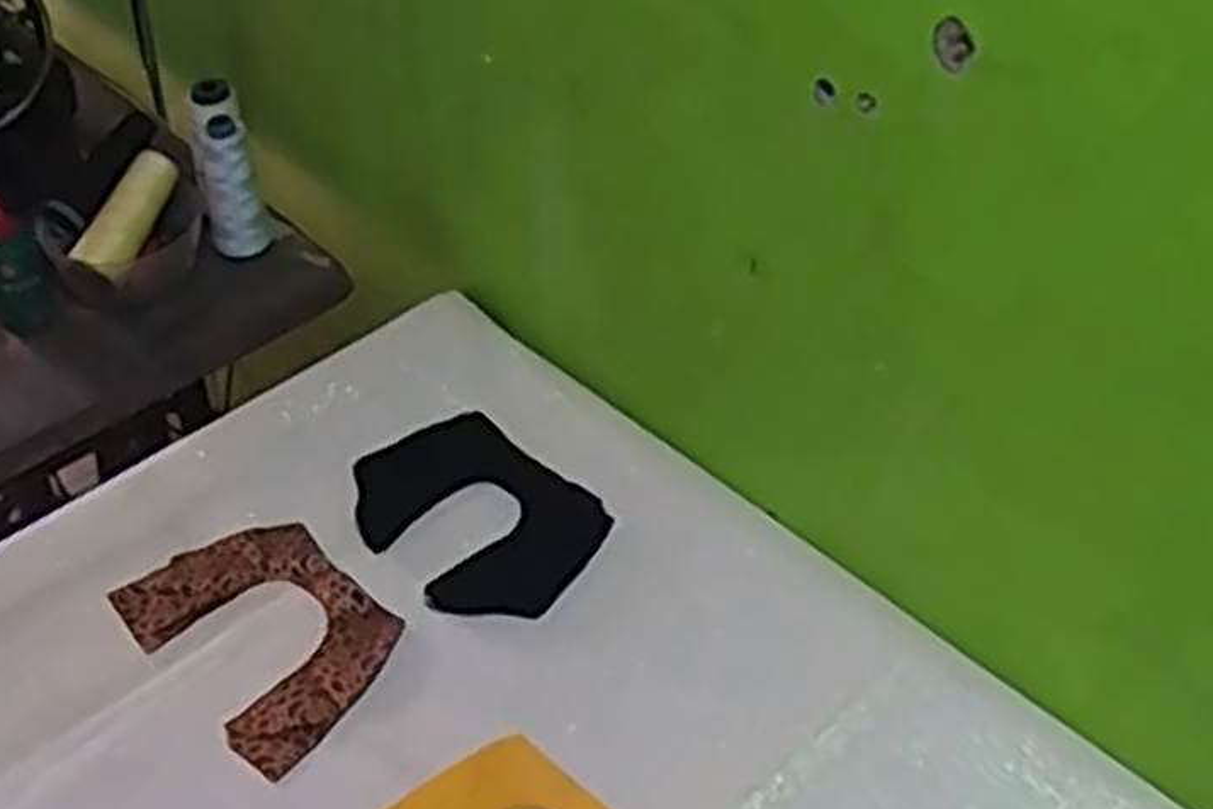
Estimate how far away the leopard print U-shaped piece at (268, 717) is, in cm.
78.5
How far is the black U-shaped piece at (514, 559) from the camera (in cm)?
83.9
